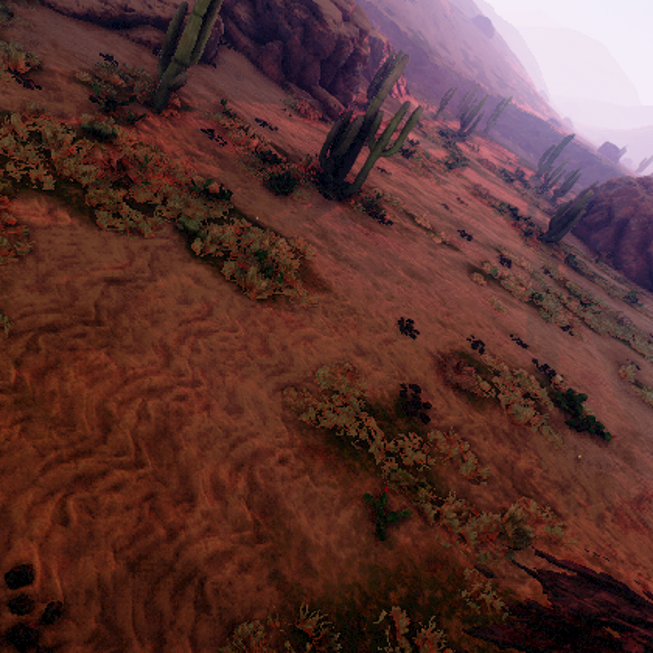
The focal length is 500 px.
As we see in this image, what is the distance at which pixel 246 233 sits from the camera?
9.65 metres

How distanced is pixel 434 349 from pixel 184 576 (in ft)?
23.4

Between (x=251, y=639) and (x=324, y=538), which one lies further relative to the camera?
(x=324, y=538)

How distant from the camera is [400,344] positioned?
31.6ft

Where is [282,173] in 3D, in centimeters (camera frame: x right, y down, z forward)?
(-124, -415, 1332)

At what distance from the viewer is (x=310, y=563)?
200 inches

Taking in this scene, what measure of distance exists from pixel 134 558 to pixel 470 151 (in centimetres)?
4176

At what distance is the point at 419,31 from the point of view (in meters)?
67.9

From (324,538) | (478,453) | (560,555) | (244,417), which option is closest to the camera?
(324,538)

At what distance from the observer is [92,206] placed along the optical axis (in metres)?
7.58

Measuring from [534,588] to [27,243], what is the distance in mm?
7451

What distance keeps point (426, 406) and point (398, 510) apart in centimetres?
244

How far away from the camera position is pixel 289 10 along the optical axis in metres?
22.2

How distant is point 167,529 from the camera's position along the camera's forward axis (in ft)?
14.7

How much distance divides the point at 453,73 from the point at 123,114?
65.6 m

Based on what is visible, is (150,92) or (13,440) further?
(150,92)

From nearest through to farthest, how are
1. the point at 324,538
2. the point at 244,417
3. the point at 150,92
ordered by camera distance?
the point at 324,538 < the point at 244,417 < the point at 150,92

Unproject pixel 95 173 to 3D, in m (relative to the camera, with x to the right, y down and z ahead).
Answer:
(-4.02, -2.66, 8.19)

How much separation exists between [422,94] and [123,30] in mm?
54238

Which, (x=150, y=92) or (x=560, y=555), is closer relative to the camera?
(x=560, y=555)

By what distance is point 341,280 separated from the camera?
10.4 meters

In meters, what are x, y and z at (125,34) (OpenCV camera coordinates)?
(-6.47, -9.34, 15.11)

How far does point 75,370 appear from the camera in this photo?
515 cm
